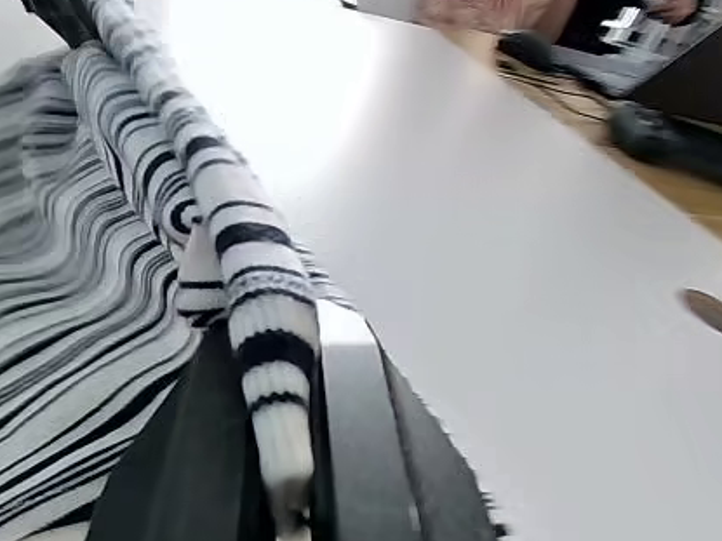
How far into the scene is pixel (7,143), counting from the camera, in inches? Format: JSON
=> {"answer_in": 8.9}
I need to know: is the hem at pixel (240,263) over 7 inches from the camera? Format: JSON
=> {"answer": false}
Along the optical axis, what's the offset from pixel (407,414) to pixel (14,461), in inches? Format: JSON
=> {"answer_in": 3.1}
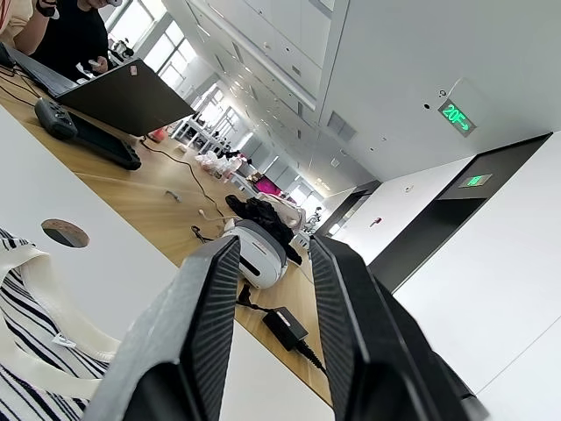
How far into the scene is pixel (39,275), counting from the camera, in inches? Format: JSON
=> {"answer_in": 9.4}
I need to know: is pixel (56,310) over 6 inches from the camera? Format: JSON
=> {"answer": true}
Along the optical axis, what's the offset from pixel (53,377) to pixel (61,103), in inches? Format: JSON
=> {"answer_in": 18.9}
